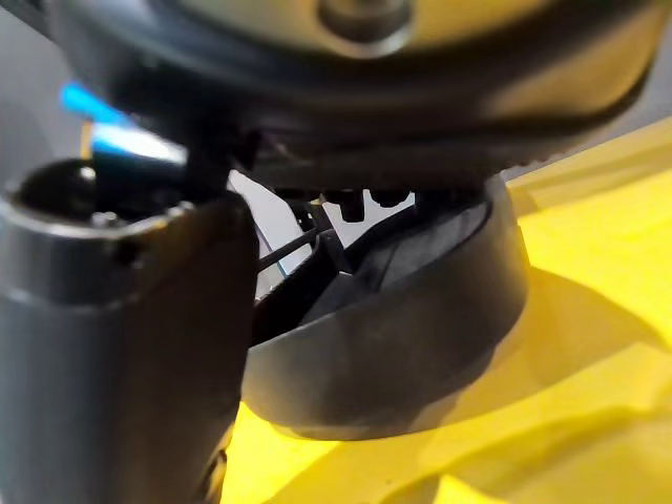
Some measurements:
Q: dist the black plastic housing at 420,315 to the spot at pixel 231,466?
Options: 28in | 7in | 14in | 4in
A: 4in
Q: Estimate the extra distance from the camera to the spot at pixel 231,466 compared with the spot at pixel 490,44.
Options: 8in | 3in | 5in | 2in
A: 3in
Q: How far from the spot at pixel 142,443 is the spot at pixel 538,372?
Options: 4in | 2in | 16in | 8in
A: 4in
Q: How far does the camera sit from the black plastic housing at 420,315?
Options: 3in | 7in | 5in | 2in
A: 5in
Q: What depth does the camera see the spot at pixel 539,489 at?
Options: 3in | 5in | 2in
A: 3in
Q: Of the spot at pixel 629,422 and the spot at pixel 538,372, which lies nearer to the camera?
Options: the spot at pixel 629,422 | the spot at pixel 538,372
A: the spot at pixel 629,422
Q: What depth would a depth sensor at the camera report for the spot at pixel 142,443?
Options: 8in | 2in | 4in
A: 2in
